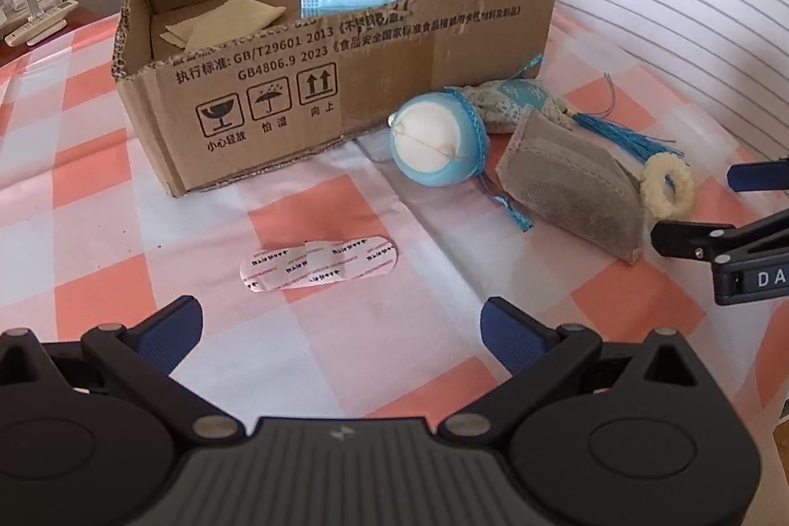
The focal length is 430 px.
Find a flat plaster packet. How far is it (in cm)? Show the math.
Location: (321, 264)
Opposite edges: (239, 272), (397, 253)
Size in pixels = sqrt((397 - 239)^2 + (272 - 253)^2) = 159 px
True size ≈ 7.0 cm
Distance = focal length * true size / size in pixels = 430 * 7.0 / 159 = 18.9 cm
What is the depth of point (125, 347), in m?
0.082
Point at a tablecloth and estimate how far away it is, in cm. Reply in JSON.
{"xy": [59, 158], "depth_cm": 24.3}
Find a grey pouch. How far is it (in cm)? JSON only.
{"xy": [572, 186], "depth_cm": 18.6}
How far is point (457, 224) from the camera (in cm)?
19.7
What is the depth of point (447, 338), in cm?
16.0
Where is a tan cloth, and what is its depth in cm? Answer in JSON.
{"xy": [223, 28], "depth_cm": 29.6}
